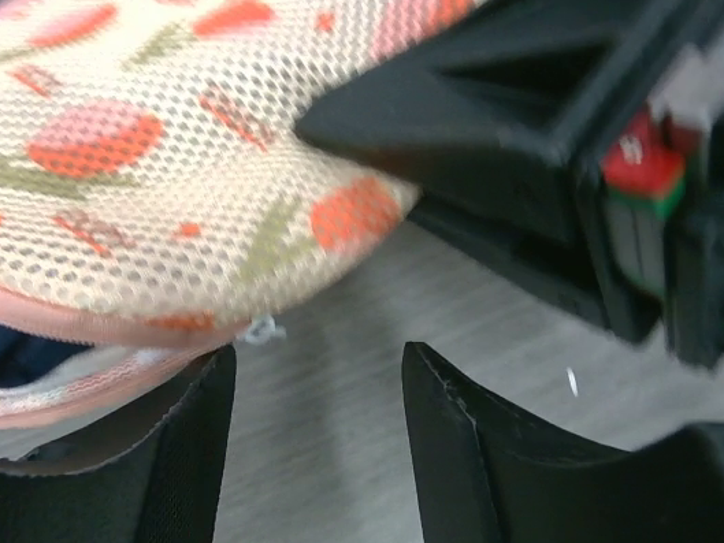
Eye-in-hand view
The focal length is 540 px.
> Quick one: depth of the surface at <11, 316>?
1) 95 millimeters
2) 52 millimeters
1) 95 millimeters
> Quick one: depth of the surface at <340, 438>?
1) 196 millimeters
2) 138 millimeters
1) 196 millimeters
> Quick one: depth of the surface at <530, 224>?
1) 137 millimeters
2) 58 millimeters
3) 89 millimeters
3) 89 millimeters
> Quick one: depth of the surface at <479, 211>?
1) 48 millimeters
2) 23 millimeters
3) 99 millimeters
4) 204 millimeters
3) 99 millimeters
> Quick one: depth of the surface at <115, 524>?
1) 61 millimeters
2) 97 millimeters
1) 61 millimeters
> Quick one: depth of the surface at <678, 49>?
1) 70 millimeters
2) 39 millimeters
1) 70 millimeters
